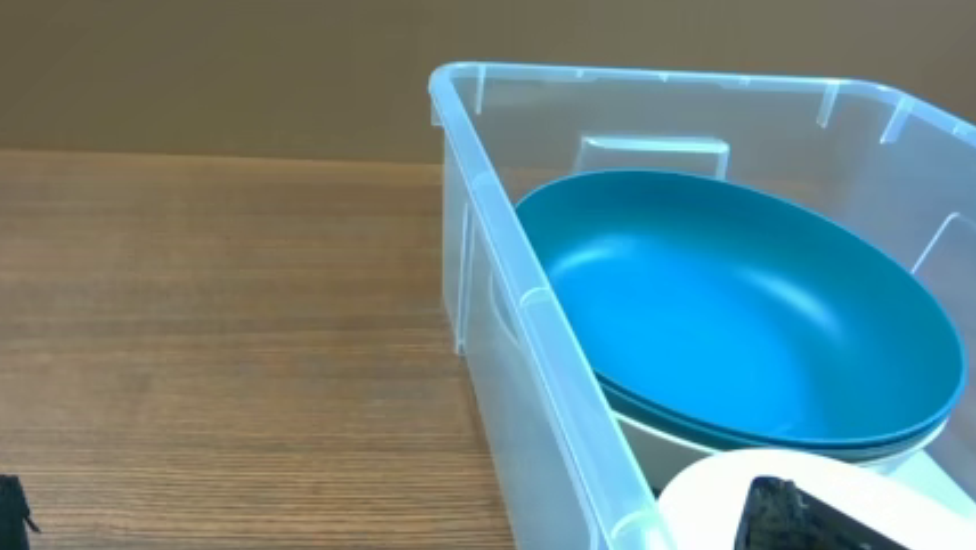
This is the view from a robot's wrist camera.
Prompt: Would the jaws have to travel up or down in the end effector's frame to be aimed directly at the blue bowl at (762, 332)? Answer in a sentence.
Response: Shift down.

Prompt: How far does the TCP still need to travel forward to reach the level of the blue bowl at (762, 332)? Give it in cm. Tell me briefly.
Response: Still 25.7 centimetres.

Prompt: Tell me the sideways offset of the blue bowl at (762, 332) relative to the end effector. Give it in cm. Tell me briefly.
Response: Maybe 19.5 centimetres right.

